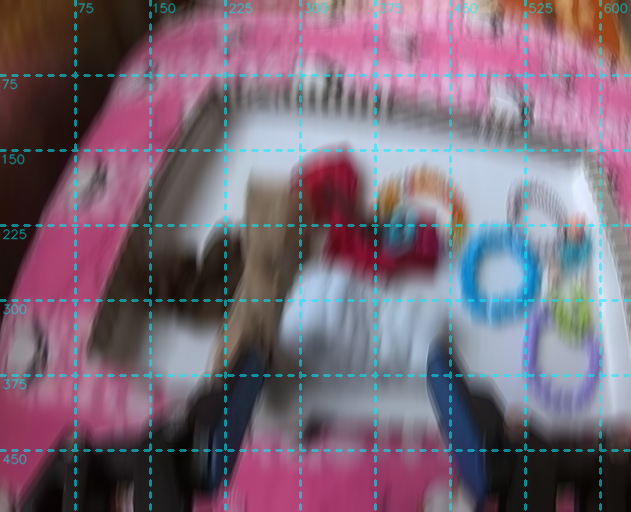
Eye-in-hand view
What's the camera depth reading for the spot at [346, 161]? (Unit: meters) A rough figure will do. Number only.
0.24

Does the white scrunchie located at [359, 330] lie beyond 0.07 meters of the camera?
Yes.

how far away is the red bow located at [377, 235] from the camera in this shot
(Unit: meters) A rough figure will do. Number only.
0.21

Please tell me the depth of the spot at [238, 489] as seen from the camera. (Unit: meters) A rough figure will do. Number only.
0.16

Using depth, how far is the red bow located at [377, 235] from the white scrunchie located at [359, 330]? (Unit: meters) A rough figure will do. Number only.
0.07

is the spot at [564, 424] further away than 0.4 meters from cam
No.

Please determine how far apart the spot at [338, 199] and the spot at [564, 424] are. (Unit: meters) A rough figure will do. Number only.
0.20

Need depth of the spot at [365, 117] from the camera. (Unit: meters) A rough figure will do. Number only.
0.27

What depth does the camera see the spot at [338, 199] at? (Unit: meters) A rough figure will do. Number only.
0.22

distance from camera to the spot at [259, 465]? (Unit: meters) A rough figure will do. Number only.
0.16

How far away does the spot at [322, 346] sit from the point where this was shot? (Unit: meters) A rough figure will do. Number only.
0.16

